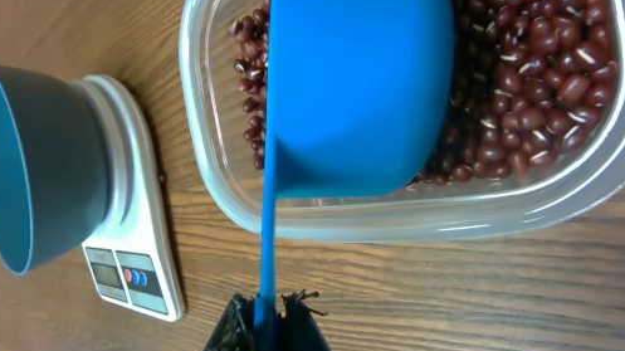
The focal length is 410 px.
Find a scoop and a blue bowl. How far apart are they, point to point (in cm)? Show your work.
Scoop: at (362, 11), depth ≈ 10.8 cm
Blue bowl: at (35, 140), depth ≈ 26.5 cm
Gap across the image ≈ 18.3 cm
Depth gap = 26.5 - 10.8 = 15.7 cm
Distance = √(gap across the image² + depth gap²) = √(18.3² + 15.7²) = 24.1 cm
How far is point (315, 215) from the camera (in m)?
0.149
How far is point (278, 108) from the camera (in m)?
0.106
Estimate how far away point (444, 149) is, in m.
0.138
